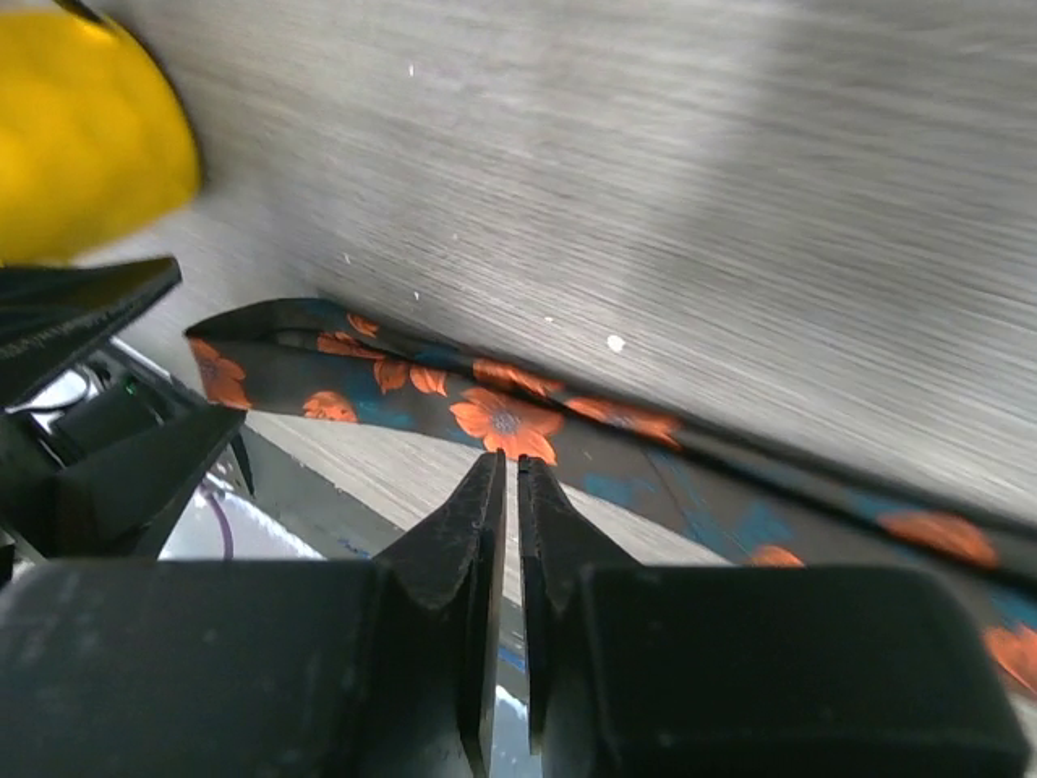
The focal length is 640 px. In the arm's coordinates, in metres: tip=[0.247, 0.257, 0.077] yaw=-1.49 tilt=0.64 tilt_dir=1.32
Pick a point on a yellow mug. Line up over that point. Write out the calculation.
Yellow mug: pixel (99, 153)
Where the gripper would land: (630, 342)
Offset right in the image ≈ -0.199 m
Offset up in the image ≈ 0.029 m
Image right, in the arm's axes = (cos(yaw), sin(yaw)) = (cos(-1.49), sin(-1.49)) = (0.081, -0.997)
Image up, in the arm's axes = (-sin(yaw), cos(yaw)) = (0.997, 0.081)
Move = offset right × image right + offset up × image up = -0.199 × (0.081, -0.997) + 0.029 × (0.997, 0.081) = (0.013, 0.201) m
Goal = tip + move = (0.247, 0.257) + (0.013, 0.201) = (0.260, 0.458) m
Length of the move = √(0.013² + 0.201²) = 0.201 m
Lined up before the move (within 0.02 m)? 0.201 ≥ 0.02, so no
